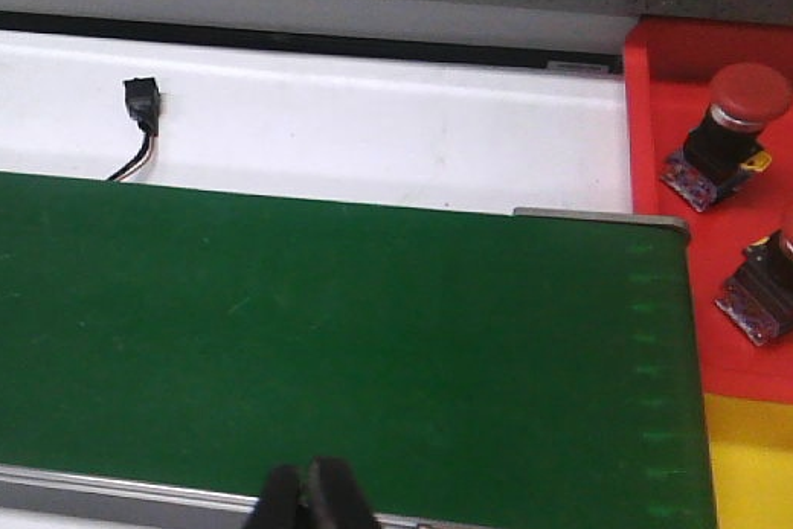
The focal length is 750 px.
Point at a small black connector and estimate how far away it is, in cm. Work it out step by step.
Pixel: (141, 90)
Opposite edges: (141, 78), (141, 128)
Apparent span = 128 - 78 = 50 px
Actual span: about 3.4 cm
Distance = focal length * actual span / apparent span = 750 * 3.4 / 50 = 51.0 cm
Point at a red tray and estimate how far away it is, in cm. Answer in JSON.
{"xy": [671, 55], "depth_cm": 45.6}
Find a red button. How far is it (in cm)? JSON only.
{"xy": [751, 90], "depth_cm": 36.7}
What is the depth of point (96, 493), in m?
0.309
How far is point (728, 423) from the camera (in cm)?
35.0
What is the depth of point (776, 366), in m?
0.375
